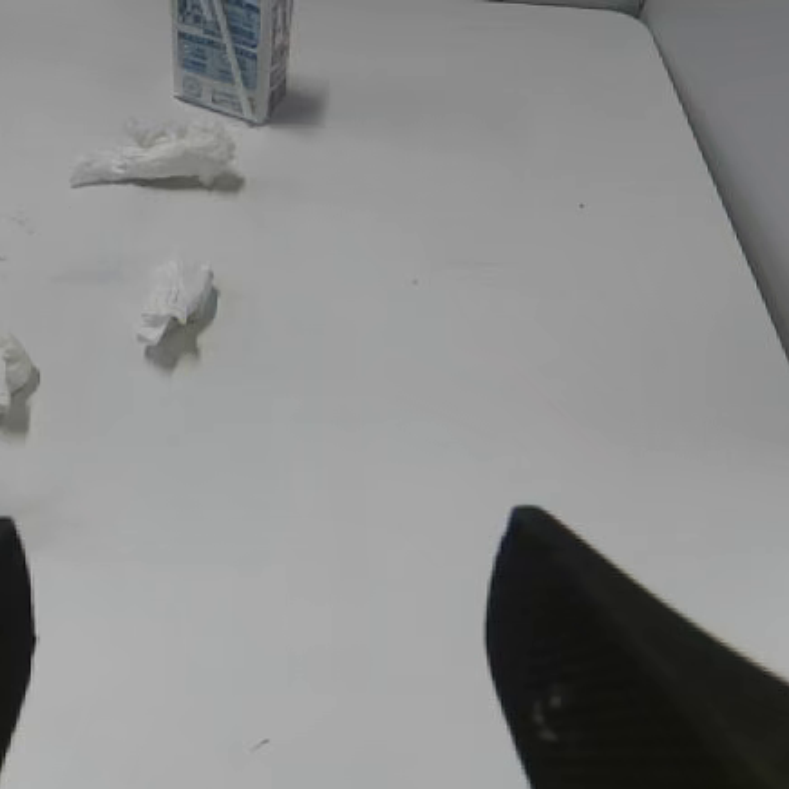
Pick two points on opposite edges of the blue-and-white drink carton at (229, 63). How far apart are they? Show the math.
True size: about 6.9 cm
Opposite edges: (174, 63), (288, 63)
Size in the image = 288 - 174 = 114 px
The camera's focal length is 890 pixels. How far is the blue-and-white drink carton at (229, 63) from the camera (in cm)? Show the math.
Distance = focal length * true size / size in the image = 890 * 6.9 / 114 = 53.9 cm
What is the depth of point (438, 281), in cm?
46.8
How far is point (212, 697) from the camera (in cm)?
33.3
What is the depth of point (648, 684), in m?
0.080
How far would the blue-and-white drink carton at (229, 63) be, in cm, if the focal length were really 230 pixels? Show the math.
Distance = focal length * true size / size in the image = 230 * 6.9 / 114 = 13.9 cm
